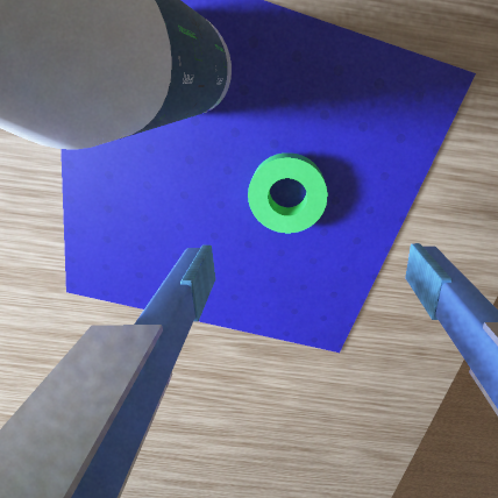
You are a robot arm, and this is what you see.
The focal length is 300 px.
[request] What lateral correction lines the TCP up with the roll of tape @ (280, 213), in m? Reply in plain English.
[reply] Measured left/right from the fingertips, the roll of tape @ (280, 213) sits 0.018 meters left.
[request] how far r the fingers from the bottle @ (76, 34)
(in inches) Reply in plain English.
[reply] The Euclidean distance from the gripper fingertips to the bottle @ (76, 34) is 4.8 inches.
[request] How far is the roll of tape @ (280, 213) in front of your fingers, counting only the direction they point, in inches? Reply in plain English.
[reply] The axial distance from the jaws to the roll of tape @ (280, 213) is 3.9 inches.
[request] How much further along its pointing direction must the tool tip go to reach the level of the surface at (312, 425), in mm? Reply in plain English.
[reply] Measured along the approach axis, the fingertips are short of the surface at (312, 425) by 130 millimeters.
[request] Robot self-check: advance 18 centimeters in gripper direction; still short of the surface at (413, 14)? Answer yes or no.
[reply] No.
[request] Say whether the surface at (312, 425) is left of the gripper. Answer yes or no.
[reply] No.
